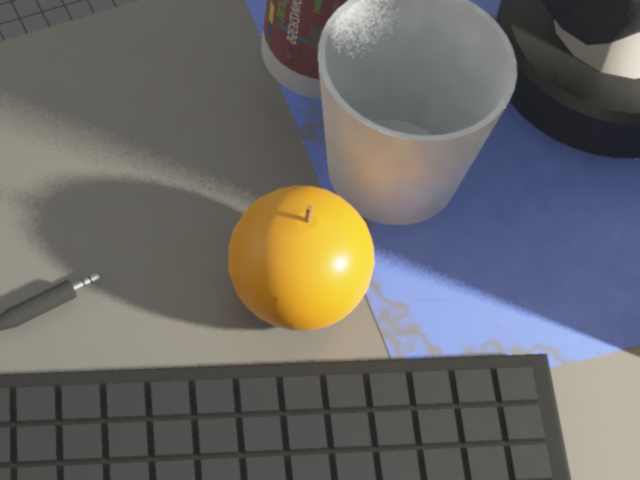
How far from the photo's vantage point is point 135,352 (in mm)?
826

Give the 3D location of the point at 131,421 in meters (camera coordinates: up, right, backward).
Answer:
(-0.077, -0.080, -0.790)

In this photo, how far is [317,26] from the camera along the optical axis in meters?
0.870

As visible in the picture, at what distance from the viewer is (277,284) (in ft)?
2.617

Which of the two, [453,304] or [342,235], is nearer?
[342,235]

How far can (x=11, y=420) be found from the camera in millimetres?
785

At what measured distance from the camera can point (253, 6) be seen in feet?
3.094

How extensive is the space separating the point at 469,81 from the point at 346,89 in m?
0.058

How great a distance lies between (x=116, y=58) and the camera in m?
0.916

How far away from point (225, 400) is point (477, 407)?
110 mm

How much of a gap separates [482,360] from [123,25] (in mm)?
256

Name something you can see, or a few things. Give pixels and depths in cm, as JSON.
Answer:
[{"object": "plug", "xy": [43, 302], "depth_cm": 82.5}]

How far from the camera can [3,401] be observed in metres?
0.786

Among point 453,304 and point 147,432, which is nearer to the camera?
point 147,432

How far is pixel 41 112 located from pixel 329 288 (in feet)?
0.611

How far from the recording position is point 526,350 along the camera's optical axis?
2.775ft

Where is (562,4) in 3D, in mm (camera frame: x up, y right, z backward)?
(109, 112, -861)

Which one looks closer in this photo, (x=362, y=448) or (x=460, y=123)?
(x=362, y=448)
